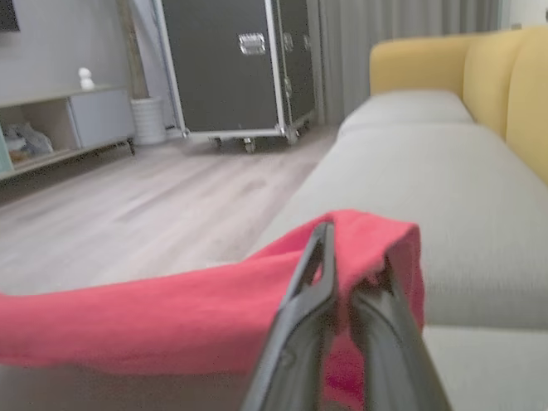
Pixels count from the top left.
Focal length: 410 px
Input: Now determine: the black flight case at (231, 28) or the wood floor at (140, 210), which is farther from the camera? Reply in plain English.
Output: Looking at the black flight case at (231, 28) and the wood floor at (140, 210), the one further back is the black flight case.
Input: Now determine: the spot at pixel (51, 171) or the spot at pixel (423, 73), which is farther from the camera? Reply in plain English.
Output: Looking at the spot at pixel (51, 171) and the spot at pixel (423, 73), the one further back is the spot at pixel (51, 171).
Input: Now determine: the spot at pixel (155, 57) or the spot at pixel (168, 176), which is farther from the camera? Reply in plain English.
Output: Looking at the spot at pixel (155, 57) and the spot at pixel (168, 176), the one further back is the spot at pixel (155, 57).
Input: Now determine: the spot at pixel (370, 181) or the spot at pixel (18, 159), which is farther from the camera? Reply in plain English.
Output: Looking at the spot at pixel (370, 181) and the spot at pixel (18, 159), the one further back is the spot at pixel (18, 159).
Input: Report the depth value at the spot at pixel (12, 48). Answer in m. Reply in plain English.
Output: Along the camera's viewing axis, the spot at pixel (12, 48) is 2.59 m out.
Input: How far is the wood floor at (140, 210) away from the black flight case at (231, 28), in m? Reply in plain English.
Output: The actual distance between the wood floor at (140, 210) and the black flight case at (231, 28) is close to 1.26 m.
